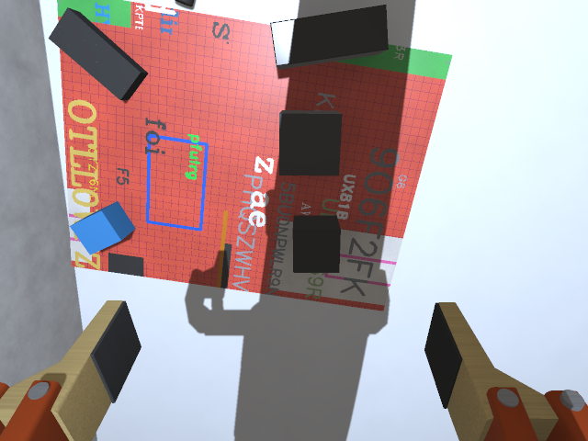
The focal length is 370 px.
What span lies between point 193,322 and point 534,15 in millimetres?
488

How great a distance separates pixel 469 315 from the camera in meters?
0.45

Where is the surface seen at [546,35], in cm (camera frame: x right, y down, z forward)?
(23.9, -17.5, 35.0)

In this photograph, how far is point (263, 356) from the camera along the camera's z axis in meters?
0.48

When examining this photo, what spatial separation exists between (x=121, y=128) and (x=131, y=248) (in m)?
0.14

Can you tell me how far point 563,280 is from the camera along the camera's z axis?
434 mm

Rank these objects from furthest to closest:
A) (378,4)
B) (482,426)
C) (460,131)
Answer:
(460,131), (378,4), (482,426)

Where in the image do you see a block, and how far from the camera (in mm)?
(310,142), 332 mm

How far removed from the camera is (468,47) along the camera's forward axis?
1.163 ft

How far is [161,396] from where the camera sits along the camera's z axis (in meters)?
0.50

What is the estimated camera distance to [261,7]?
347 mm

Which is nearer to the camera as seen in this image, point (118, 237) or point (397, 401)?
point (118, 237)

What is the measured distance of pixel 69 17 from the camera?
13.18 inches

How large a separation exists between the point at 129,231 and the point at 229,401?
0.890ft

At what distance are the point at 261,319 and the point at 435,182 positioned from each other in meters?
0.26

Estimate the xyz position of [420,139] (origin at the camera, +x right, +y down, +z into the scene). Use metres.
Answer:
(0.131, -0.084, 0.383)

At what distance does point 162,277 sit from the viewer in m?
0.44

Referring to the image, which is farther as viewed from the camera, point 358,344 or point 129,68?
point 358,344
